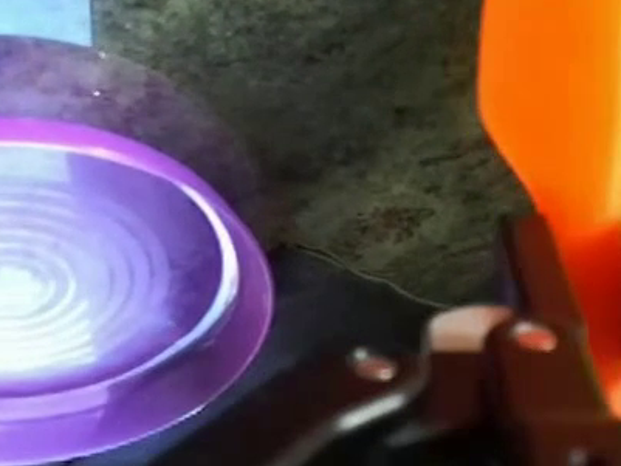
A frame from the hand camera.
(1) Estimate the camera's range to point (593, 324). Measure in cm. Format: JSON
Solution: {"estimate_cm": 16.1}
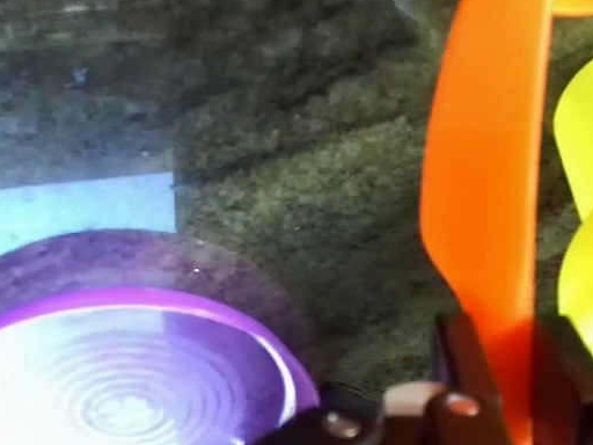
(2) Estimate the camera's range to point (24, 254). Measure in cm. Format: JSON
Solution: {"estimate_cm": 34.6}
